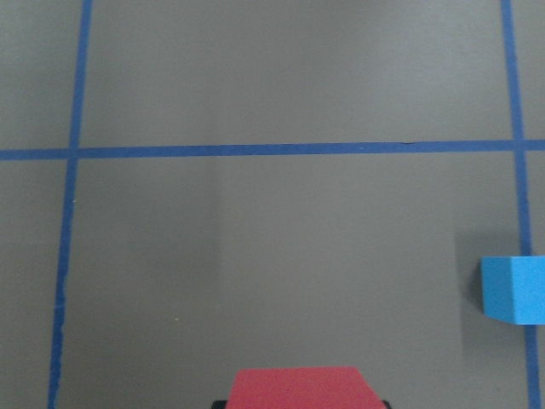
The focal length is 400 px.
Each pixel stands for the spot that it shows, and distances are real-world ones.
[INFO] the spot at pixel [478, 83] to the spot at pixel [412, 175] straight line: 0.10 m
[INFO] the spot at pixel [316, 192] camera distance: 0.35 m
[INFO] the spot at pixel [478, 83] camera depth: 0.35 m
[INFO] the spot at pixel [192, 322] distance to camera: 0.34 m
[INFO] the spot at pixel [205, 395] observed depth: 0.33 m
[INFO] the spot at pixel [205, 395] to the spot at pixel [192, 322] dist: 0.06 m
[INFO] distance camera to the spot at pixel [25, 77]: 0.37 m
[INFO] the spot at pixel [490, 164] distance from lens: 0.34 m
